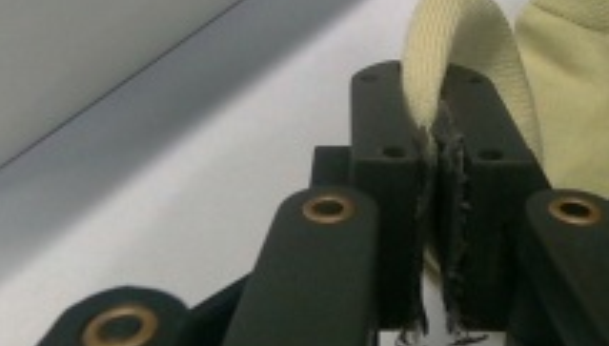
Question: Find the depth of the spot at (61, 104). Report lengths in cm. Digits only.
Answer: 18.9

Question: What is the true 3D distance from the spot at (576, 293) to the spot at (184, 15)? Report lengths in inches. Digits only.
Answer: 6.5

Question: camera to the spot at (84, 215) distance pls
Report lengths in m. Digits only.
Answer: 0.186

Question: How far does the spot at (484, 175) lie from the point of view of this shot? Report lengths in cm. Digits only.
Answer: 7.8

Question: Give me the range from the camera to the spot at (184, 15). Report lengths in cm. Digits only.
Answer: 19.8

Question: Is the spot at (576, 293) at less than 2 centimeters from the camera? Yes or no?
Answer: no

